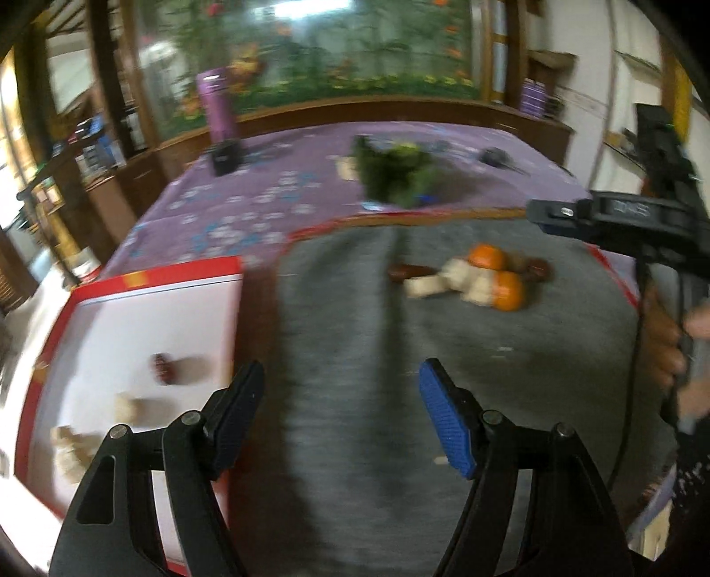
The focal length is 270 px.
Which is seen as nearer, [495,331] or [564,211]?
[564,211]

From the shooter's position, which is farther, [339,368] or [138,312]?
[138,312]

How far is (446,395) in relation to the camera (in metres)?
0.083

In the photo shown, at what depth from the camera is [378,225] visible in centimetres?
27.7

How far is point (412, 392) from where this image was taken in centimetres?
16.7

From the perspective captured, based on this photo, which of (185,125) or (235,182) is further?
(185,125)

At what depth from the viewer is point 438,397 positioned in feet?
0.291

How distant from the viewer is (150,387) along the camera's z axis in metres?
0.172

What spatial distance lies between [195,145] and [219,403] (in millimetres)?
1450

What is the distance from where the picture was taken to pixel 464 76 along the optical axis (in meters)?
1.012

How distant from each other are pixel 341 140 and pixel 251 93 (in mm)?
913

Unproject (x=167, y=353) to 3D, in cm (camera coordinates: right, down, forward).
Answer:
(-14.7, 5.4, 19.5)

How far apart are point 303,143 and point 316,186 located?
240mm

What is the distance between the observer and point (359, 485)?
12.6cm

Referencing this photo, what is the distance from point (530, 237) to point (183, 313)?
0.382 m

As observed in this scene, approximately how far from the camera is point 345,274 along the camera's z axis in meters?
0.243

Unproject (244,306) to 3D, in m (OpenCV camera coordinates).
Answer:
(-0.086, 0.013, 0.232)
